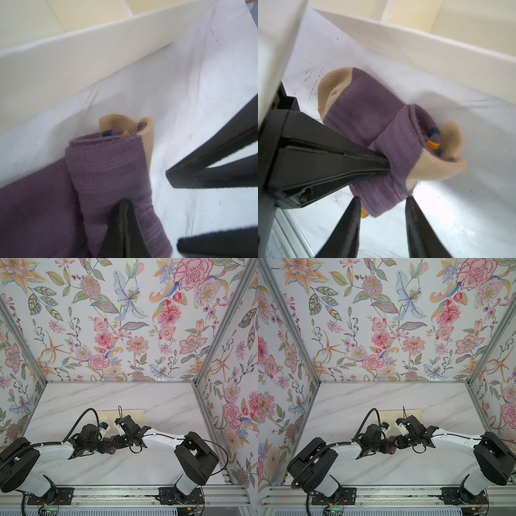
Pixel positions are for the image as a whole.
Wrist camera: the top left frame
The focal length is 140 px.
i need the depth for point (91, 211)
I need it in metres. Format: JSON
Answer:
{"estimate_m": 0.083}
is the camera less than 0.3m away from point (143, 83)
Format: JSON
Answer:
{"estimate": true}
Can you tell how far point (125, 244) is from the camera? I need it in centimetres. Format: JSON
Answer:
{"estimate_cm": 6.2}
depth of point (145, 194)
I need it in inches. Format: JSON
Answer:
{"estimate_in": 3.5}
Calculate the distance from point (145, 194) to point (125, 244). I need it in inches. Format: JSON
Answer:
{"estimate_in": 1.2}
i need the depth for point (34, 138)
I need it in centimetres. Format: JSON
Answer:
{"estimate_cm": 9.8}
